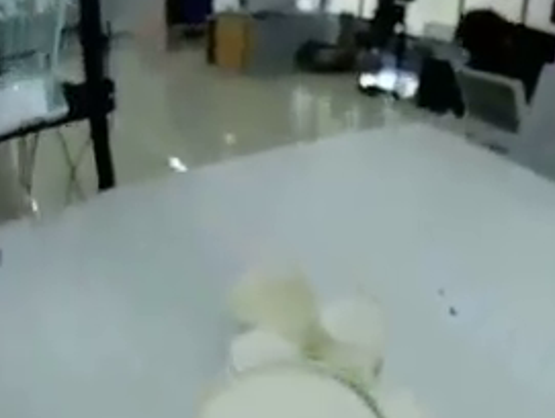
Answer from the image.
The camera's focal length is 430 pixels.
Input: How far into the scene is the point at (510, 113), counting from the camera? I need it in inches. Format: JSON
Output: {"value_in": 65}
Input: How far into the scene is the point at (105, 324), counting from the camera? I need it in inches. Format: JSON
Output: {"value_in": 16}
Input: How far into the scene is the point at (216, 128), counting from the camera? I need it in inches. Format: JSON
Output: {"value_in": 145}
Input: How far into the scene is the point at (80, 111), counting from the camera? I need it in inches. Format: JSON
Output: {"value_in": 28}
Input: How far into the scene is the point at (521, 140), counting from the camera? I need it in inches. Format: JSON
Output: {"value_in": 37}
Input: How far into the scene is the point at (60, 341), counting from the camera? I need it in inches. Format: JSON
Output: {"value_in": 15}
